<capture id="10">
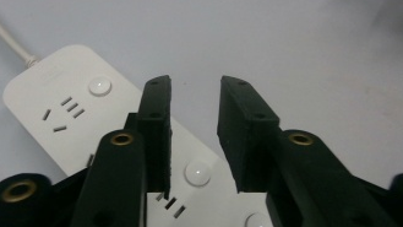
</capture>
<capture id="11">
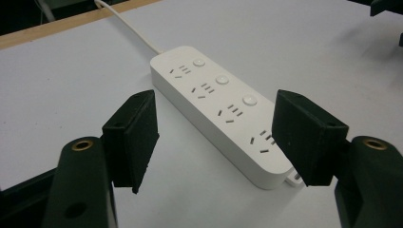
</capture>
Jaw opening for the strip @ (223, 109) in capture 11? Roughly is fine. 75 millimetres
